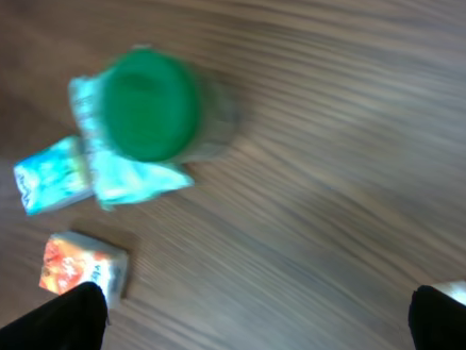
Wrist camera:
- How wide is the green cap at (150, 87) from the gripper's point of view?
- It's about 6.0 centimeters across.
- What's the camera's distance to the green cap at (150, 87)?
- Somewhere near 19.5 centimeters.
